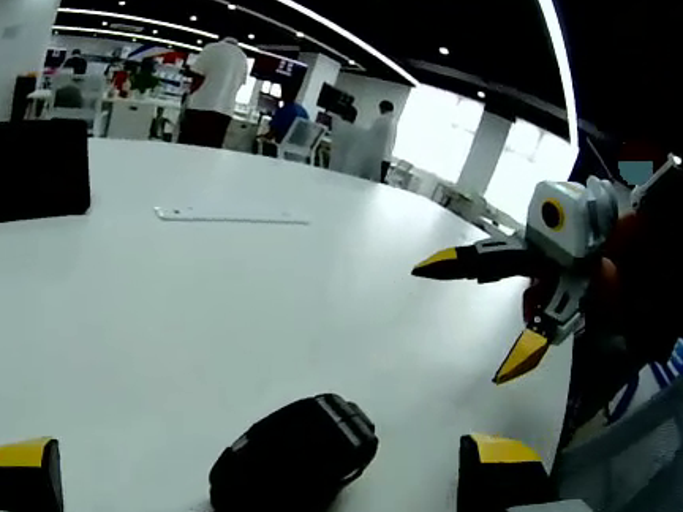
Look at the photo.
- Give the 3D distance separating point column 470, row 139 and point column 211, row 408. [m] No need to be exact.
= 6.3
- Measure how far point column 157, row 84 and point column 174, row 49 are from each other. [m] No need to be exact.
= 3.4
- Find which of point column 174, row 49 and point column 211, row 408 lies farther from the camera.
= point column 174, row 49
